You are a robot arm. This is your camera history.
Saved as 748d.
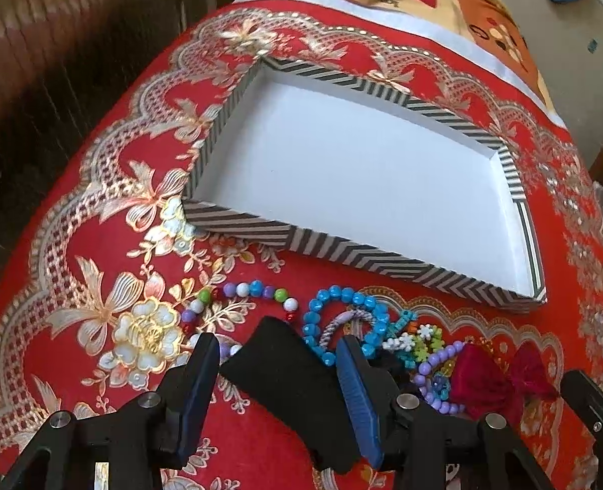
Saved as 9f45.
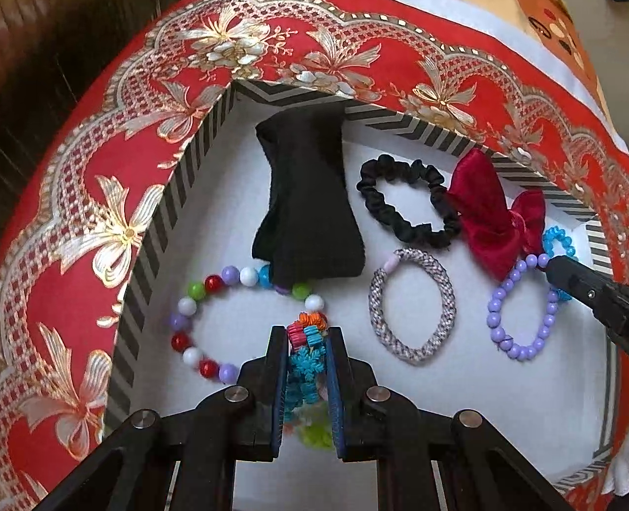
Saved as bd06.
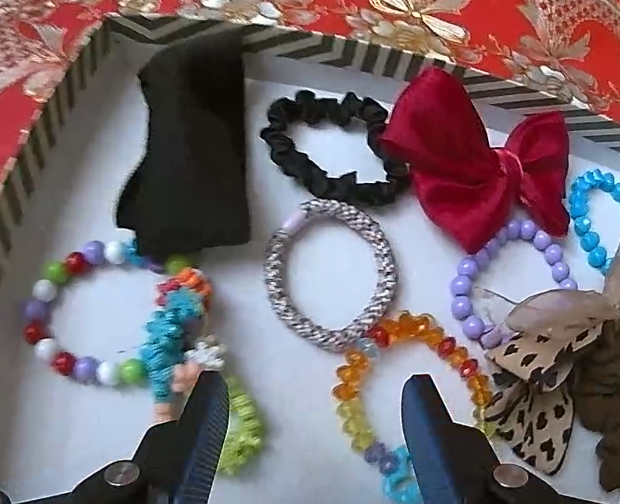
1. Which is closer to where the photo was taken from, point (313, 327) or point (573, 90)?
point (313, 327)
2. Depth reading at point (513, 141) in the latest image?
216 mm
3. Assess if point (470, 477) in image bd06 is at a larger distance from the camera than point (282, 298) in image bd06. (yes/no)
no
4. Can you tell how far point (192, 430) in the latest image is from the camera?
91 mm
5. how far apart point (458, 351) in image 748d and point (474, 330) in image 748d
45 mm
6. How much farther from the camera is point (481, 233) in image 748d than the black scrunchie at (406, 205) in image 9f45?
103 mm
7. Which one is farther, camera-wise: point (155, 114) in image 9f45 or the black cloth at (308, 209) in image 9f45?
point (155, 114) in image 9f45
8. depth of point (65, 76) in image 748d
298 mm
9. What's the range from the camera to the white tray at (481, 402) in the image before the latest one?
147 mm
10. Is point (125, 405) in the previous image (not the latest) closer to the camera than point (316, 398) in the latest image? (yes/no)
yes
